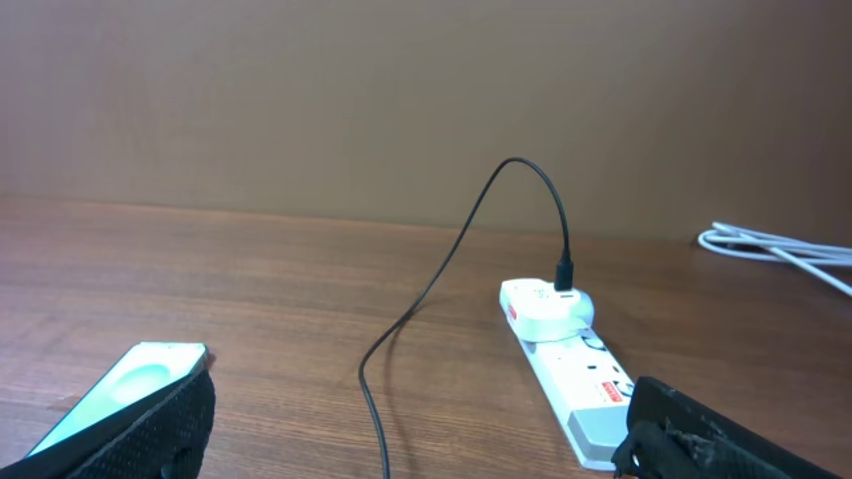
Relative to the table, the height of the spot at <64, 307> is 0.000 m.
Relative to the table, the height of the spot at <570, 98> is 0.188 m.
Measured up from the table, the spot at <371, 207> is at 0.021 m.
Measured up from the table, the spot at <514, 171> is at 0.089 m.
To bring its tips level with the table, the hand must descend 0.185 m.
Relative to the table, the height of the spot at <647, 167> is 0.104 m.
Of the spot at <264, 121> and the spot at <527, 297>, the spot at <527, 297> is lower.
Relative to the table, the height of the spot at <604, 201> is 0.053 m.
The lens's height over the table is 0.257 m.
